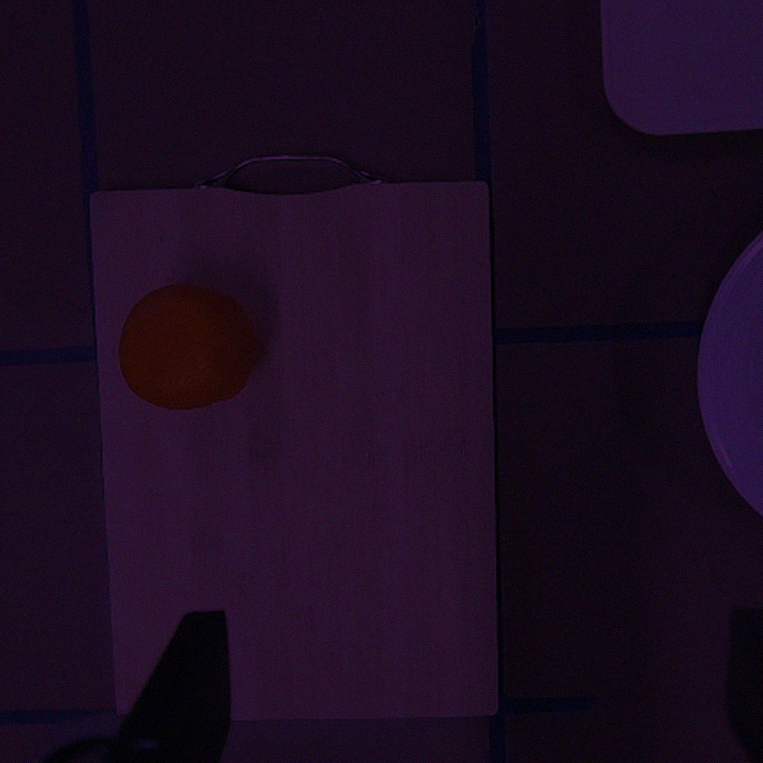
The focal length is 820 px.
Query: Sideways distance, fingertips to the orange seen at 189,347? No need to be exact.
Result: left 13 cm
